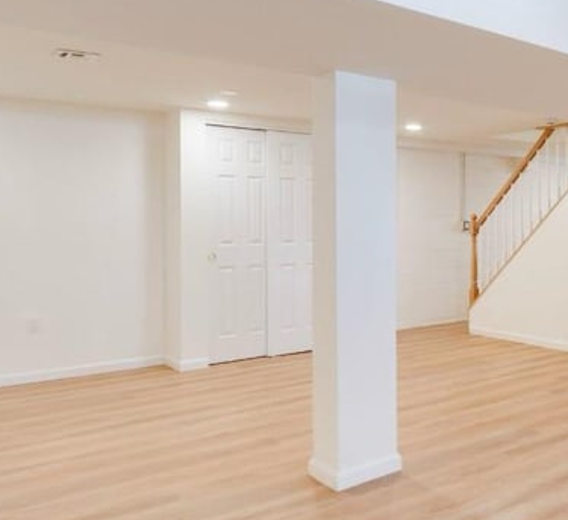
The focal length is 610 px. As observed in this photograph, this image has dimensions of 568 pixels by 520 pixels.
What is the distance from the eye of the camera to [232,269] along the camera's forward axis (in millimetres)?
5788

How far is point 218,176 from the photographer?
221 inches

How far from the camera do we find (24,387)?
504cm

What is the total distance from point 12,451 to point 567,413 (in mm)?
3445

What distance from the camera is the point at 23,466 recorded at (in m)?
3.45

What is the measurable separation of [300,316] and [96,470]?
10.1 ft

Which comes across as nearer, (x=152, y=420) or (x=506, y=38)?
(x=506, y=38)

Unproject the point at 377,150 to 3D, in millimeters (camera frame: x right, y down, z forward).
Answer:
(473, -548, 3015)

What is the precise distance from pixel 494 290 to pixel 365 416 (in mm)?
4144

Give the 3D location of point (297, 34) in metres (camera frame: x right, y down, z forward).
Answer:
(0.05, -0.87, 2.31)

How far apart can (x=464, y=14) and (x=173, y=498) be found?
246 cm

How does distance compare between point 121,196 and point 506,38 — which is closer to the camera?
point 506,38

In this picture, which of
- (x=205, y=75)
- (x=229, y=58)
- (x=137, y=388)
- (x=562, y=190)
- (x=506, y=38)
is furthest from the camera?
(x=562, y=190)

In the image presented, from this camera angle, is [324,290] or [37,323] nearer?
[324,290]

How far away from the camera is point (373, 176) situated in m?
3.01

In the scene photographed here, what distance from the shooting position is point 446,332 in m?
7.06

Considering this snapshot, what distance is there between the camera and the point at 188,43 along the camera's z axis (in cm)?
250

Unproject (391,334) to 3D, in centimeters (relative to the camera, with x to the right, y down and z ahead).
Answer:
(56, 38, 315)

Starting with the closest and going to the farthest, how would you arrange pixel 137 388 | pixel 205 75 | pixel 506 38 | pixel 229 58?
pixel 506 38 < pixel 229 58 < pixel 205 75 < pixel 137 388

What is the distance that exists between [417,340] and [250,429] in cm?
322

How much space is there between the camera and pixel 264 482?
3096mm

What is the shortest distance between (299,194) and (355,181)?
10.3 feet

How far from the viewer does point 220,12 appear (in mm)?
2090
